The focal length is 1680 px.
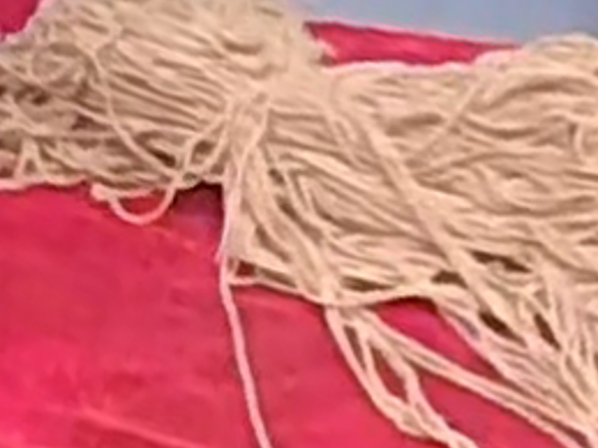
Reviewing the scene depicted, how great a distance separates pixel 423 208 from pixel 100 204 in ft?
0.423

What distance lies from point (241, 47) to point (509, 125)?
0.122 m

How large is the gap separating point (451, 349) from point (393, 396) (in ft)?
0.079

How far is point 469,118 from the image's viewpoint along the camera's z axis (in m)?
0.543

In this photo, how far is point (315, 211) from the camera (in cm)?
55.3

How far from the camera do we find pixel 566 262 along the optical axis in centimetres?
50.3

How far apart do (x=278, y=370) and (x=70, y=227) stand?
0.412ft

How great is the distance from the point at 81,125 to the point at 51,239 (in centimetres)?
5.1

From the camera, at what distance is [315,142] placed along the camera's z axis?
0.565 m

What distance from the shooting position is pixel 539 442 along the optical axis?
0.459 metres

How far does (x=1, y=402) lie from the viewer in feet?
1.663

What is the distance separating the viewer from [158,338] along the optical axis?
1.727 ft

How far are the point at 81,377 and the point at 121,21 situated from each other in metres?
0.160

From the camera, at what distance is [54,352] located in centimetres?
52.6

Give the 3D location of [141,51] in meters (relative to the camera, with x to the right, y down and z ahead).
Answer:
(-0.056, -0.061, 0.600)

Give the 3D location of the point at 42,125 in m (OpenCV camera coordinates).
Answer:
(-0.096, -0.037, 0.628)

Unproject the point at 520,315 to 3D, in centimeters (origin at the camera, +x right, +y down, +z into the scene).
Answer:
(6.6, 2.7, 49.7)

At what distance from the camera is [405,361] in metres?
0.497
